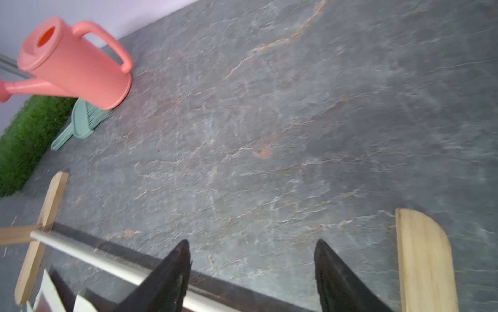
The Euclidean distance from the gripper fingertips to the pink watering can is 386 mm.
